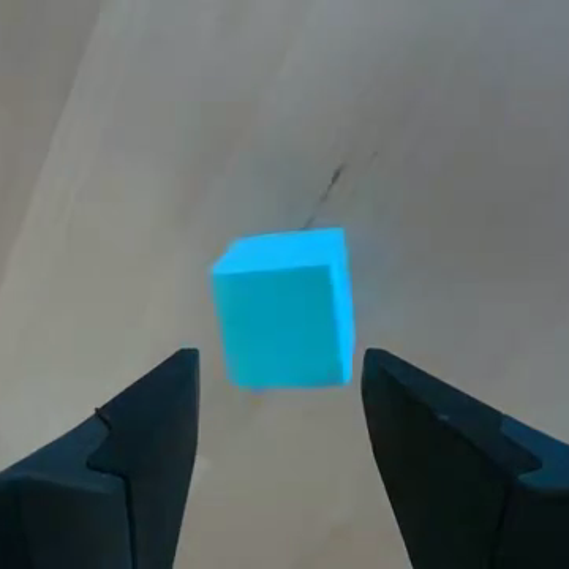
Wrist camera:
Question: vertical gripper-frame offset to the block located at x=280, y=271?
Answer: 1.9 centimetres up

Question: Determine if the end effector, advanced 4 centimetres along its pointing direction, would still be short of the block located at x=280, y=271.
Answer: no

